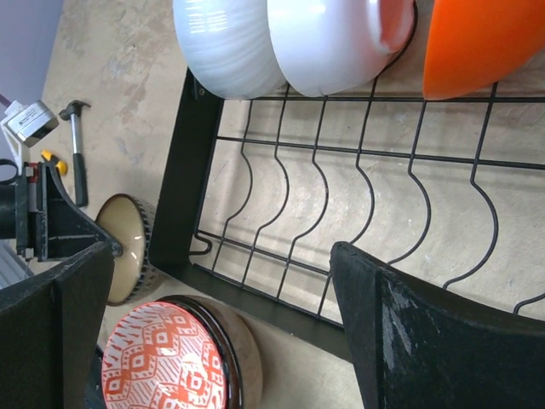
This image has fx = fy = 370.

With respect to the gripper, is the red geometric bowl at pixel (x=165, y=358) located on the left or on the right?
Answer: In this image, the red geometric bowl at pixel (x=165, y=358) sits on the gripper's left.
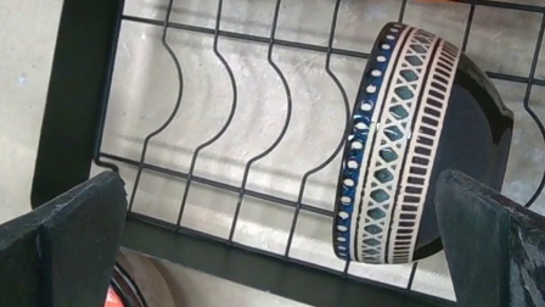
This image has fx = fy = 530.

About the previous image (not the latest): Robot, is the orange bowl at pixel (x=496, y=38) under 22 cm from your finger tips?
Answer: Yes.
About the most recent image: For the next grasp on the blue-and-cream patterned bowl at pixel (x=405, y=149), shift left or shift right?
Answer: Compared with the jaws, the blue-and-cream patterned bowl at pixel (x=405, y=149) is off to the right.
